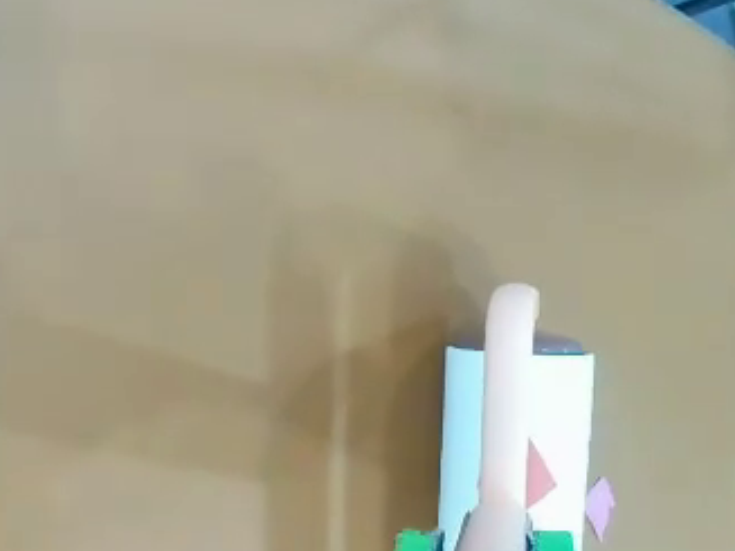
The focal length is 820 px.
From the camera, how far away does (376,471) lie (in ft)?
0.781

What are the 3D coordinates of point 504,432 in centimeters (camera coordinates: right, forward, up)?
(2.9, 16.9, -3.3)

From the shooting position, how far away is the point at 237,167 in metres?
0.212

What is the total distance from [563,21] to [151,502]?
217 millimetres

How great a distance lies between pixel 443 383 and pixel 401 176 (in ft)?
0.216

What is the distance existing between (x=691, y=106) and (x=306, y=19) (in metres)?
0.198

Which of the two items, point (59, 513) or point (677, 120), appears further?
point (677, 120)

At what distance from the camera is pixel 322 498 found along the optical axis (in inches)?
8.93

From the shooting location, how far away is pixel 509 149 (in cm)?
27.1

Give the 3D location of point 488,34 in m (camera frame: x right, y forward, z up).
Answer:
(0.039, 0.265, 0.082)

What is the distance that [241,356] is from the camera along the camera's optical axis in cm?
21.3

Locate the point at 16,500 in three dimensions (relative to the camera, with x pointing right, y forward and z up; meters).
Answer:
(-0.084, 0.176, -0.050)

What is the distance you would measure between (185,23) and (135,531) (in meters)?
0.129

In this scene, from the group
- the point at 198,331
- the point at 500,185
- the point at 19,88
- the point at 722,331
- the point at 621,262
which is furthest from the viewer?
the point at 722,331

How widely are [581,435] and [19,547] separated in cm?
14.4

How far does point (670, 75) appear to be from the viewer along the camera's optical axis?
1.083 feet

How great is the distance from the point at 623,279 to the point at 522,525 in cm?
17.6

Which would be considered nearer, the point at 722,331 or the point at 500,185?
the point at 500,185

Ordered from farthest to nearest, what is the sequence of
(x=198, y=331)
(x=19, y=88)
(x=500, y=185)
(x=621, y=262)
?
(x=621, y=262) → (x=500, y=185) → (x=198, y=331) → (x=19, y=88)

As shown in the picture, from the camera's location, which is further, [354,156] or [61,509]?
[354,156]

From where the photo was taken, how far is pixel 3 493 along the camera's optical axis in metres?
0.174

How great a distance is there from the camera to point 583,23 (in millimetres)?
294

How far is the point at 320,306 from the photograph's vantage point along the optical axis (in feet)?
0.746
